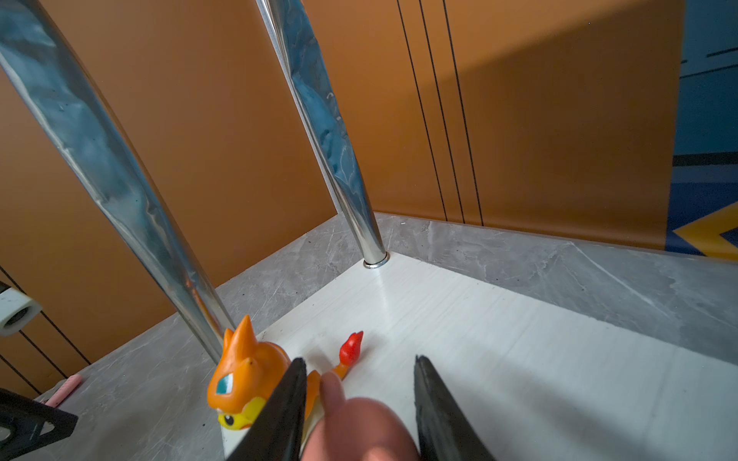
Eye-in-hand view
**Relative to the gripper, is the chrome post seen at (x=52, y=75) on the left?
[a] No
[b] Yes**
[b] Yes

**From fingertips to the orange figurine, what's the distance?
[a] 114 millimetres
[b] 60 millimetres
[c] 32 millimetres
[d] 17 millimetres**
[b] 60 millimetres

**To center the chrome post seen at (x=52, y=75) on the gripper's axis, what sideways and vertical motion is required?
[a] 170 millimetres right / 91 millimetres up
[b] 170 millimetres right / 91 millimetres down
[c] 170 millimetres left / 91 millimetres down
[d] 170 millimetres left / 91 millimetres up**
[d] 170 millimetres left / 91 millimetres up

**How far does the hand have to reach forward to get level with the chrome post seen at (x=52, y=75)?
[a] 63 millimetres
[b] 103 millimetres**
[b] 103 millimetres

